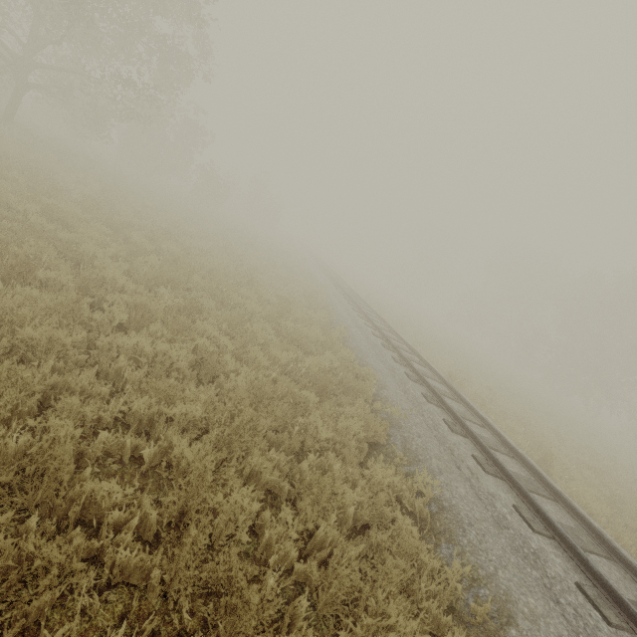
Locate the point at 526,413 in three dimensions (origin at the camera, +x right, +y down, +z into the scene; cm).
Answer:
(982, 450, 1507)

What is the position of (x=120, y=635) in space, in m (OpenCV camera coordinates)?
(-1.32, 2.12, 2.13)

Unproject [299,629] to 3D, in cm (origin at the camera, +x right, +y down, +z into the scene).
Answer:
(-16, 253, 259)

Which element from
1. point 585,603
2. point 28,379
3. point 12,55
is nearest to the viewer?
point 28,379

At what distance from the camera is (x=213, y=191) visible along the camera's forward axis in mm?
29344

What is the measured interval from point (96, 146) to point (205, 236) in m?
21.8

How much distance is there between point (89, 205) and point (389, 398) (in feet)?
33.6

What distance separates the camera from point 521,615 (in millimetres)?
3578

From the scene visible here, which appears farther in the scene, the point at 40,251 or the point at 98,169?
the point at 98,169

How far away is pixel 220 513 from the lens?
304 centimetres

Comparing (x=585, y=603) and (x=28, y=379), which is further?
(x=585, y=603)

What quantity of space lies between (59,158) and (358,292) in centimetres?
2327

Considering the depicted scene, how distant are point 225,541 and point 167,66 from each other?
23283 mm

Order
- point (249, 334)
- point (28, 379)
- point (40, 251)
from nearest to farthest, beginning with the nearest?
point (28, 379), point (40, 251), point (249, 334)

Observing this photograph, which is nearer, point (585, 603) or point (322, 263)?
point (585, 603)

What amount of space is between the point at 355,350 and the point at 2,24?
2254 centimetres

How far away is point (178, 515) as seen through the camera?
2926mm

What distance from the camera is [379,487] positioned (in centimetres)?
472

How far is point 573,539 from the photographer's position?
5.40 metres

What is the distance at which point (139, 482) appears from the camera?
329cm

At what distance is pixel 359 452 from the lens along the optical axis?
229 inches

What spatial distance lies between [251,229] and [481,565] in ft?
104
